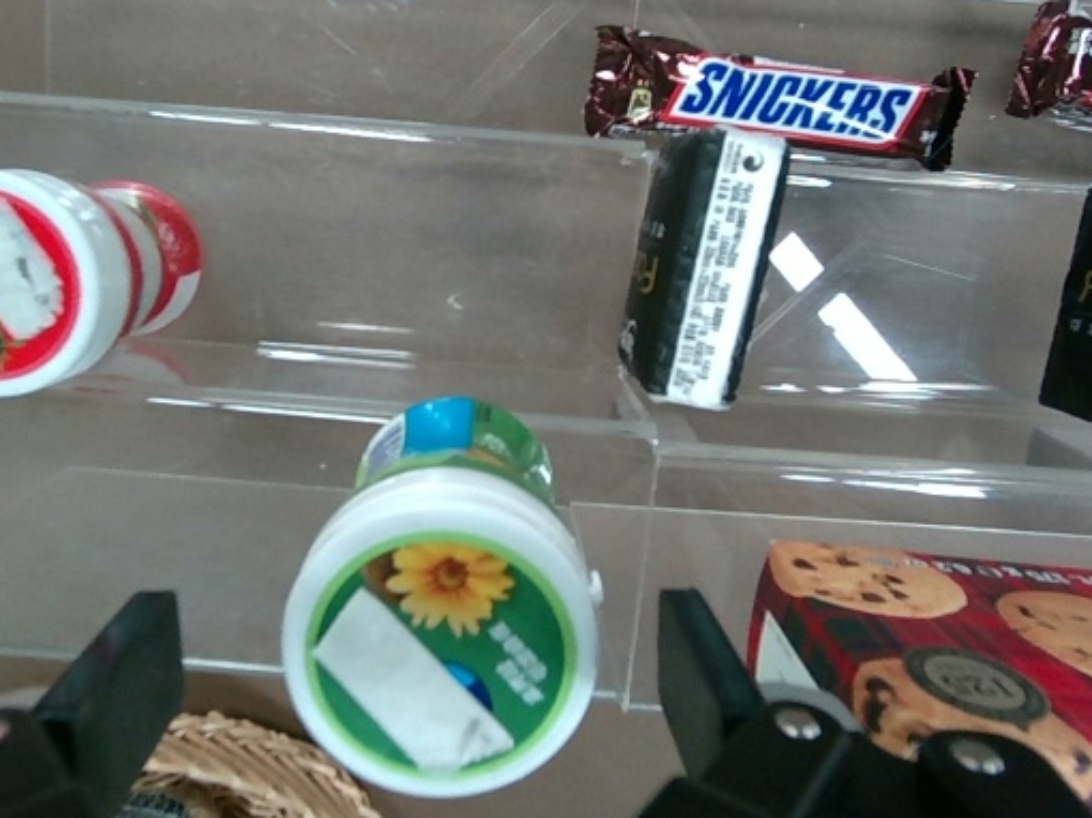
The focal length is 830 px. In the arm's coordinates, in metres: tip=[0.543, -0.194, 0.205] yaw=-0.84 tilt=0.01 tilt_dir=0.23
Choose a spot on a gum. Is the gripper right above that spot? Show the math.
Gum: pixel (444, 652)
Going straight down, the gripper lands at: (422, 603)
Gap right in the image ≈ 0.005 m
Gap up in the image ≈ 0.000 m
Image right, in the arm's axes = (cos(yaw), sin(yaw)) = (cos(-0.84), sin(-0.84)) = (0.667, -0.745)
Image up, in the arm's axes = (-sin(yaw), cos(yaw)) = (0.745, 0.667)
Move = gap right × image right + gap up × image up = 0.005 × (0.667, -0.745) + 0.000 × (0.745, 0.667) = (0.003, -0.004) m
Target = tip + move = (0.543, -0.194) + (0.003, -0.004) = (0.546, -0.198) m
Length of the move = √(0.003² + (-0.004)²) = 0.005 m
Lined up (within 0.02 m)? 0.005 < 0.02, so yes
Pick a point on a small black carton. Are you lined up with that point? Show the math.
Small black carton: pixel (709, 266)
Going straight down, the gripper lands at: (422, 603)
Gap right in the image ≈ 0.074 m
Gap up in the image ≈ 0.059 m
Image right, in the arm's axes = (cos(yaw), sin(yaw)) = (cos(-0.84), sin(-0.84)) = (0.667, -0.745)
Image up, in the arm's axes = (-sin(yaw), cos(yaw)) = (0.745, 0.667)
Move = gap right × image right + gap up × image up = 0.074 × (0.667, -0.745) + 0.059 × (0.745, 0.667) = (0.093, -0.016) m
Target = tip + move = (0.543, -0.194) + (0.093, -0.016) = (0.636, -0.210) m
Length of the move = √(0.093² + (-0.016)²) = 0.094 m
Lined up (within 0.02 m)? 0.094 ≥ 0.02, so no
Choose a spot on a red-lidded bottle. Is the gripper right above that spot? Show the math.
Red-lidded bottle: pixel (16, 277)
Going straight down, the gripper lands at: (422, 603)
Gap right in the image ≈ -0.096 m
Gap up in the image ≈ 0.061 m
Image right, in the arm's axes = (cos(yaw), sin(yaw)) = (cos(-0.84), sin(-0.84)) = (0.667, -0.745)
Image up, in the arm's axes = (-sin(yaw), cos(yaw)) = (0.745, 0.667)
Move = gap right × image right + gap up × image up = -0.096 × (0.667, -0.745) + 0.061 × (0.745, 0.667) = (-0.019, 0.112) m
Target = tip + move = (0.543, -0.194) + (-0.019, 0.112) = (0.524, -0.082) m
Length of the move = √((-0.019)² + 0.112²) = 0.114 m
Lined up (within 0.02 m)? 0.114 ≥ 0.02, so no
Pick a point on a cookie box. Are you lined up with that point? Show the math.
Cookie box: pixel (947, 652)
Going straight down, the gripper lands at: (422, 603)
Gap right in the image ≈ 0.109 m
Gap up in the image ≈ -0.020 m
Image right, in the arm's axes = (cos(yaw), sin(yaw)) = (cos(-0.84), sin(-0.84)) = (0.667, -0.745)
Image up, in the arm's axes = (-sin(yaw), cos(yaw)) = (0.745, 0.667)
Move = gap right × image right + gap up × image up = 0.109 × (0.667, -0.745) + (-0.020) × (0.745, 0.667) = (0.058, -0.095) m
Target = tip + move = (0.543, -0.194) + (0.058, -0.095) = (0.601, -0.289) m
Length of the move = √(0.058² + (-0.095)²) = 0.111 m
Lined up (within 0.02 m)? 0.111 ≥ 0.02, so no
